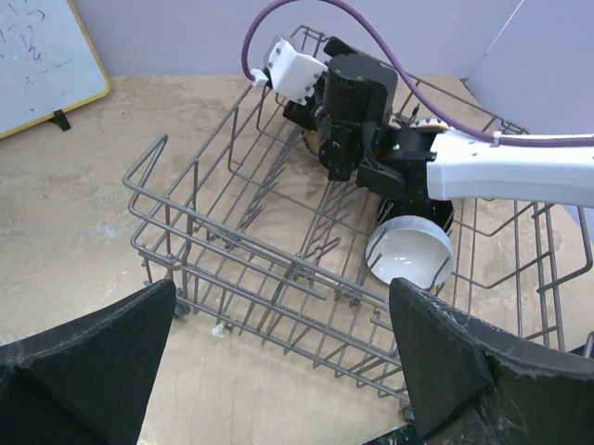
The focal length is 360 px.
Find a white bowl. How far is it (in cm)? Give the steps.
Position in the image: (413, 246)
Endpoints: (367, 245), (453, 256)
Size in pixels = sqrt((453 - 367)^2 + (256 - 245)^2) = 87 px
True size ≈ 11.5 cm
Distance from the camera = focal length * true size / size in pixels = 360 * 11.5 / 87 = 47.6 cm
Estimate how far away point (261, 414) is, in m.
0.423
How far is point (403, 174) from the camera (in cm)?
38.0
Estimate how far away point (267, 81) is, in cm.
44.3
